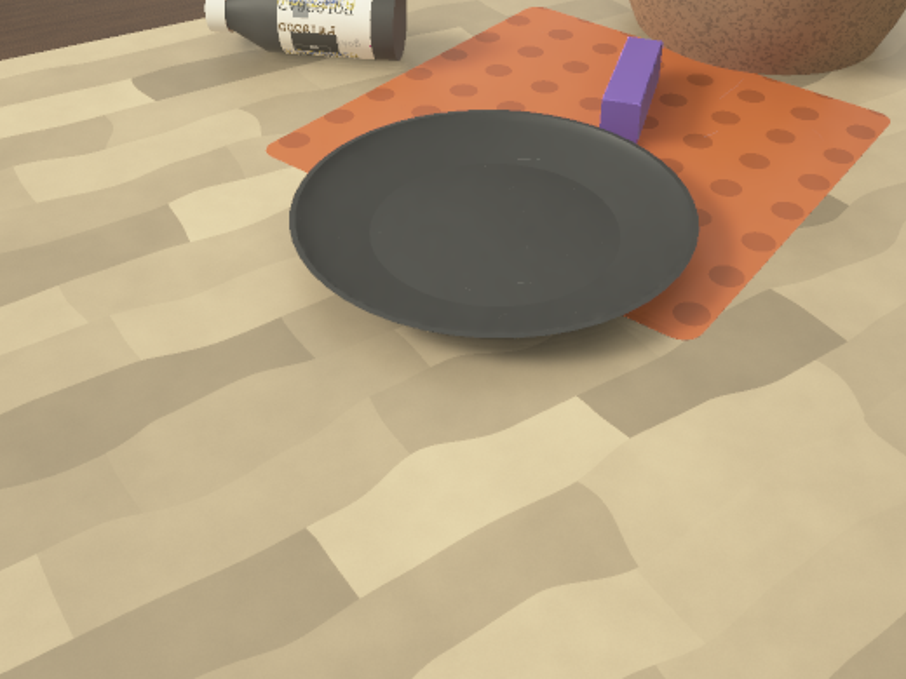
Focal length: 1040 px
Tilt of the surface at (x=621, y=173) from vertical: 71°
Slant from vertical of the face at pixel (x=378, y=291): 72°
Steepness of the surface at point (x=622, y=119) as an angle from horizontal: 90°
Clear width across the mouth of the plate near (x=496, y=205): 0.204 m
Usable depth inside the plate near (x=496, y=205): 0.014 m
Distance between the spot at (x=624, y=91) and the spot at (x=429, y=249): 0.172 m
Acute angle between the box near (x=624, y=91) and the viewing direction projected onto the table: 18°
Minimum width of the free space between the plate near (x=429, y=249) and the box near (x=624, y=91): 0.012 m
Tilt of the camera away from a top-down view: 49°
